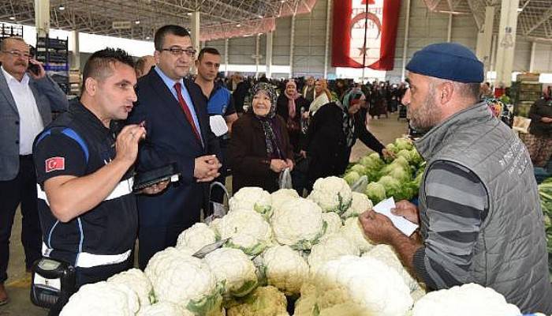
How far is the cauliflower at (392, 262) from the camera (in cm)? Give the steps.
Edge pixels: (367, 251), (418, 288)
Real span ≈ 20.9 cm
Apparent span = √((418 - 367)² + (288 - 251)²) = 63 px
Focal length ≈ 470 px
Distance = focal length · real span / apparent span = 470 · 20.9 / 63 = 155.9 cm
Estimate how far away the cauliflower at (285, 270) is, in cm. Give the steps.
Edge pixels: (286, 245), (286, 294)
Real span ≈ 16.2 cm
Apparent span = 294 - 245 = 49 px
Distance = focal length · real span / apparent span = 470 · 16.2 / 49 = 155.4 cm
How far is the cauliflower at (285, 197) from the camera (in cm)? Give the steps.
Edge pixels: (271, 205), (297, 192)
Real span ≈ 12.4 cm
Apparent span = √((297 - 271)² + (205 - 192)²) = 29 px
Distance = focal length · real span / apparent span = 470 · 12.4 / 29 = 201.0 cm
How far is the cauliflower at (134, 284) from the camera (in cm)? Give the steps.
Edge pixels: (118, 273), (153, 303)
Real span ≈ 12.6 cm
Apparent span = √((153 - 118)² + (303 - 273)²) = 46 px
Distance = focal length · real span / apparent span = 470 · 12.6 / 46 = 128.7 cm
